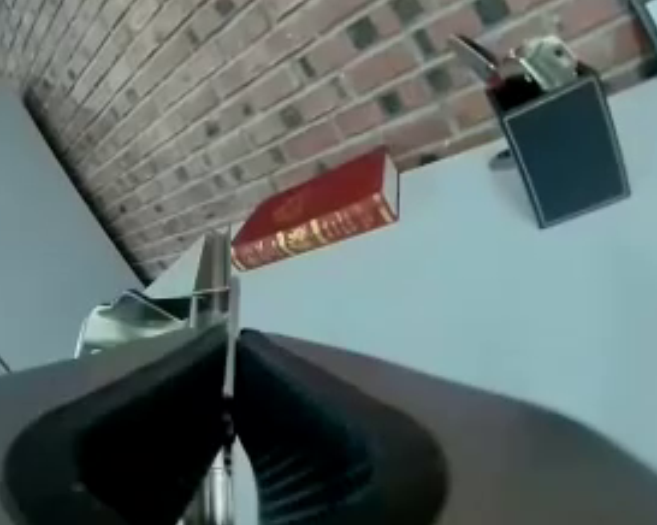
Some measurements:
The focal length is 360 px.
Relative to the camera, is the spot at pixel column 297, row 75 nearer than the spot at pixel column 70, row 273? Yes
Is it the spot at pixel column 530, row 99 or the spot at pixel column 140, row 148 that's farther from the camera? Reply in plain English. Farther: the spot at pixel column 140, row 148
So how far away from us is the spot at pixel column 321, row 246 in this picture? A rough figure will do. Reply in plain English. That's 53 centimeters.
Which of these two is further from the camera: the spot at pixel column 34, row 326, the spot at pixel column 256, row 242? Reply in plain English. That would be the spot at pixel column 34, row 326.
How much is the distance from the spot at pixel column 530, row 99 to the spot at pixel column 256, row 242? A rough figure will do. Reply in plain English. Estimated: 41 centimeters.
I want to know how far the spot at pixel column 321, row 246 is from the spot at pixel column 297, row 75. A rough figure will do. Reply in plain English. Close to 29 centimeters.
